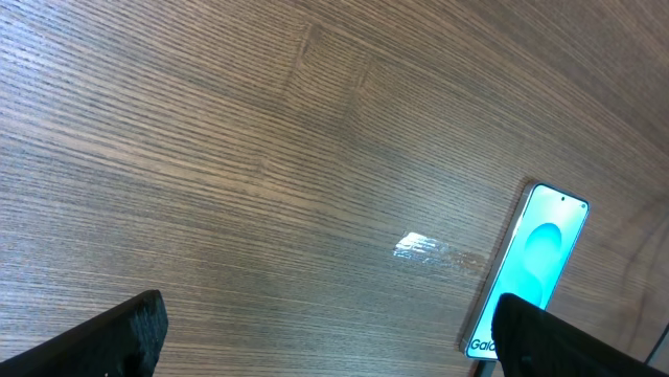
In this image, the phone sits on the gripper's right.
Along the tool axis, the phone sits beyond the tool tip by 15 centimetres.
